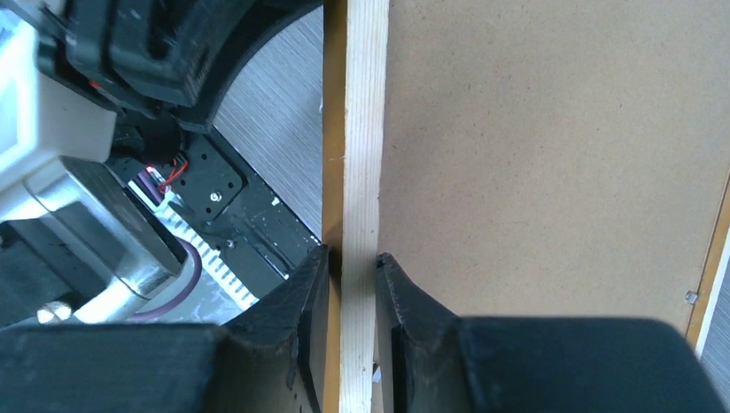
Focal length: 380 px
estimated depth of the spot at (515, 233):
19.0 centimeters
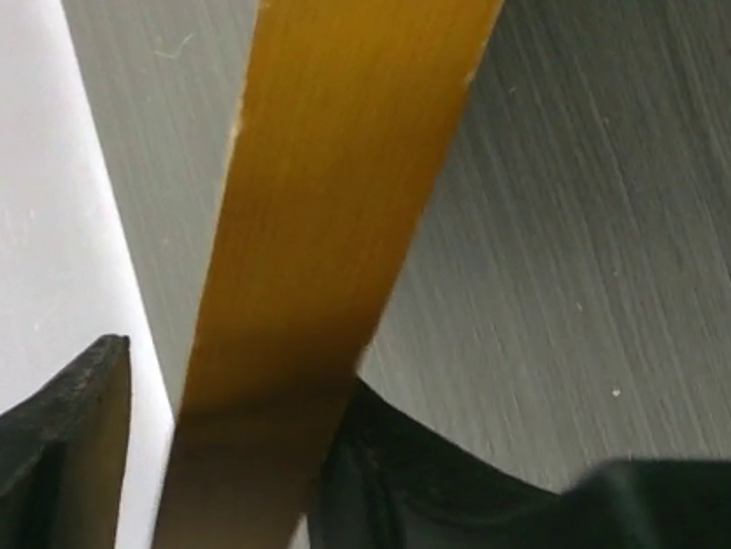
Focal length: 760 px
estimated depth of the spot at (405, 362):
40.9 centimeters
